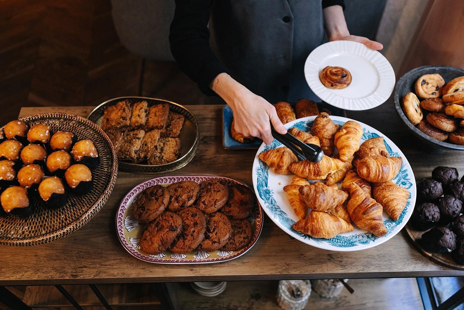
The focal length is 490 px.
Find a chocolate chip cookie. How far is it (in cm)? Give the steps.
Location: (190, 231)
Opposite edges: (181, 254), (197, 209)
Size in pixels = √((197 - 181)² + (254 - 209)²) = 48 px
True size ≈ 10.0 cm
Depth = focal length · true size / size in pixels = 490 · 10.0 / 48 = 102.1 cm
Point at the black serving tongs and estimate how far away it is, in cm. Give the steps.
Location: (305, 147)
Opposite edges: (270, 131), (321, 158)
Size in pixels = √((321 - 270)² + (158 - 131)²) = 58 px
True size ≈ 12.0 cm
Depth = focal length · true size / size in pixels = 490 · 12.0 / 58 = 101.4 cm
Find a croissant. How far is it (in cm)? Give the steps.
Location: (322, 225)
Opposite edges: (293, 224), (354, 228)
Size in pixels = √((354 - 293)² + (228 - 224)²) = 61 px
True size ≈ 11.8 cm
Depth = focal length · true size / size in pixels = 490 · 11.8 / 61 = 94.8 cm
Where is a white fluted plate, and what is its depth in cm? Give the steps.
Location: (361, 71)
Opposite edges: (306, 60), (392, 88)
Size in pixels = √((392 - 306)² + (88 - 60)²) = 90 px
True size ≈ 22.5 cm
Depth = focal length · true size / size in pixels = 490 · 22.5 / 90 = 122.5 cm
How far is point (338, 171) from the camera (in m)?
1.058
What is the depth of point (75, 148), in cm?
98.9
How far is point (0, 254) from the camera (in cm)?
104.8
